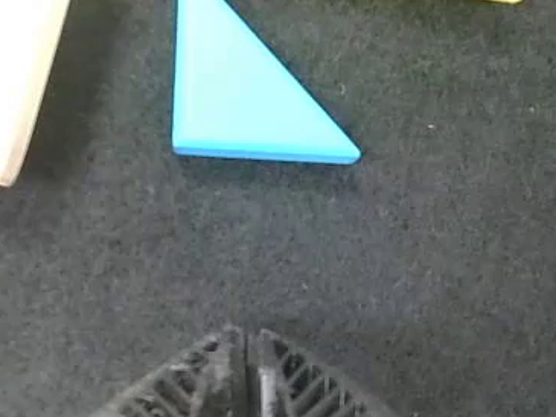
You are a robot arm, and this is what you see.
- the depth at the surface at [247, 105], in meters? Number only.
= 0.149
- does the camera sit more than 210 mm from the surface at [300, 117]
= no
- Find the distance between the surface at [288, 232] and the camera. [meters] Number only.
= 0.148
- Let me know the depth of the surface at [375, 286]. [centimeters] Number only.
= 14.7
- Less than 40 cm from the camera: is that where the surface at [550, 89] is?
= yes
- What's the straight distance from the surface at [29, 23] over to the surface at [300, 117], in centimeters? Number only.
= 5.7
